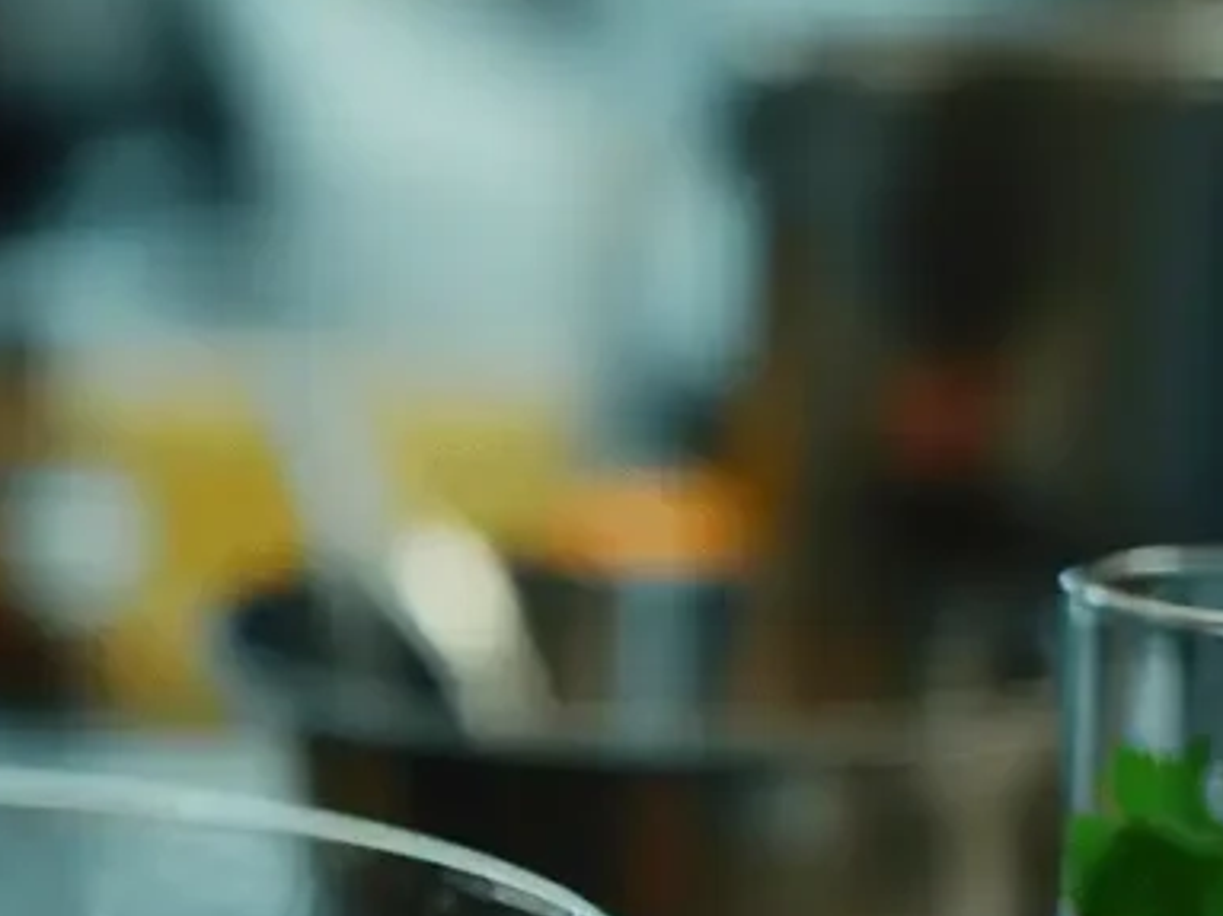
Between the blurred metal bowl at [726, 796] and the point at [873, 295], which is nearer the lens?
The blurred metal bowl at [726, 796]
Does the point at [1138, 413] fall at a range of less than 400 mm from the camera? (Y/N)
N
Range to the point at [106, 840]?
795 mm
